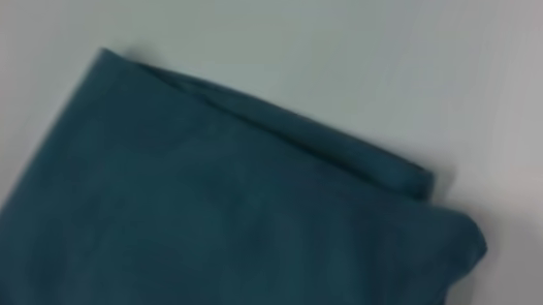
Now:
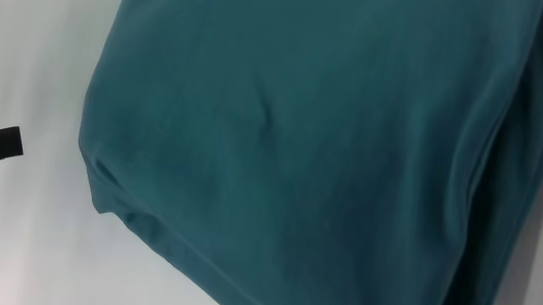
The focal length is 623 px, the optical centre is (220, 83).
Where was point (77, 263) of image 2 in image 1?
out of view
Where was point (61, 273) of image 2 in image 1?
out of view
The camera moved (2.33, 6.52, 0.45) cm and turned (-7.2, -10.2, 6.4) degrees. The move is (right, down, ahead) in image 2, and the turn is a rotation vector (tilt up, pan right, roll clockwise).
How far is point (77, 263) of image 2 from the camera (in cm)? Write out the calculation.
Match in image 1: out of view, so can't triangulate
Estimated depth ≈ 45.3 cm
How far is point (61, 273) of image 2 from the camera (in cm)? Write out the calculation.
Match in image 1: out of view, so can't triangulate
Estimated depth ≈ 46.5 cm
